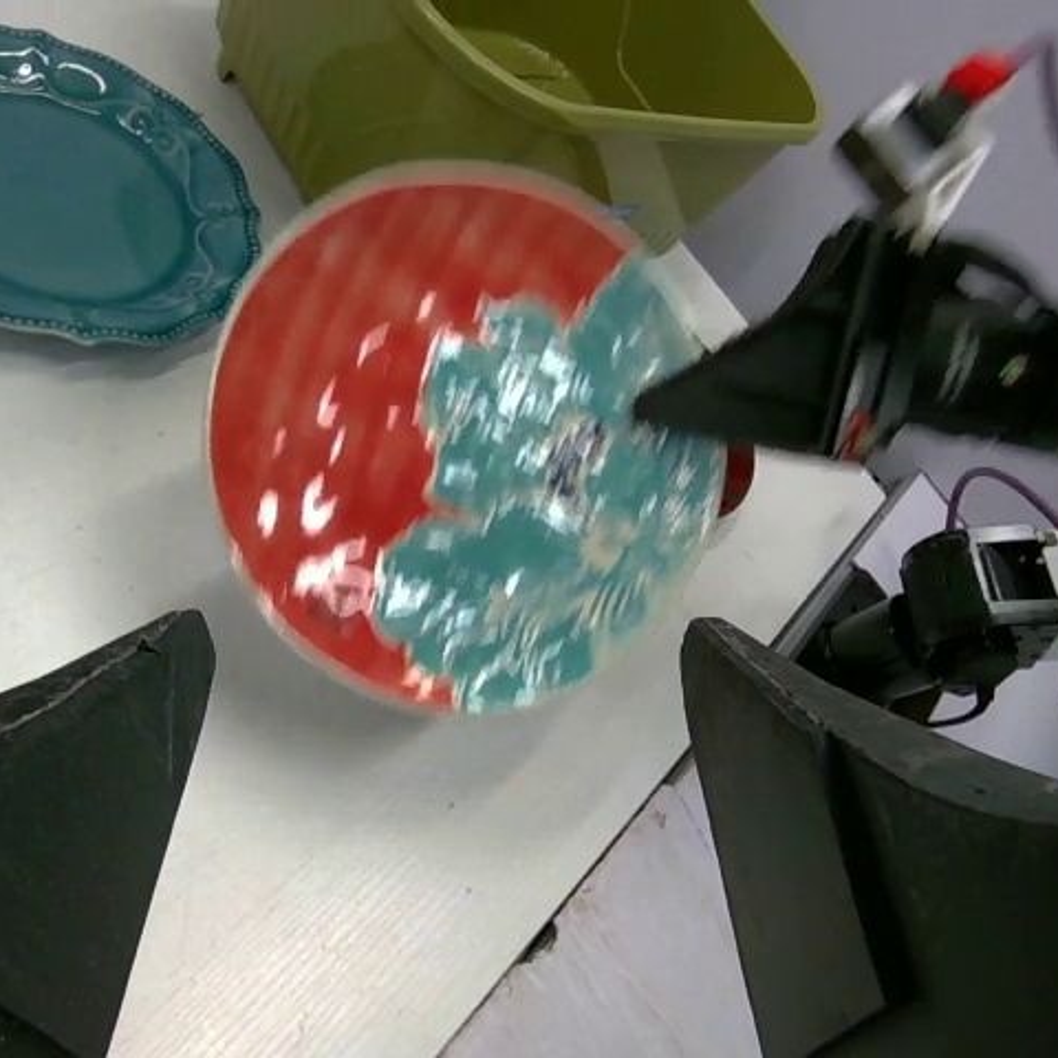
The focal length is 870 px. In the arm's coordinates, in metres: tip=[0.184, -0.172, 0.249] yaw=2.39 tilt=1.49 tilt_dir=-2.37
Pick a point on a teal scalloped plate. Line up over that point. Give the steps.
Teal scalloped plate: pixel (20, 175)
Where the gripper would land: (130, 889)
Offset right in the picture ≈ -0.131 m
Offset up in the picture ≈ 0.317 m
Picture right, in the arm's axes = (cos(yaw), sin(yaw)) = (cos(2.39), sin(2.39)) = (-0.731, 0.683)
Picture up, in the arm's axes = (-sin(yaw), cos(yaw)) = (-0.683, -0.731)
Move = offset right * picture right + offset up * picture up = -0.131 * (-0.731, 0.683) + 0.317 * (-0.683, -0.731) = (-0.121, -0.321) m
New position = tip + move = (0.184, -0.172) + (-0.121, -0.321) = (0.063, -0.493) m
Distance to move = sqrt((-0.121)^2 + (-0.321)^2) = 0.343 m
Lined up to begin with (within 0.02 m)? 0.343 >= 0.02, so no
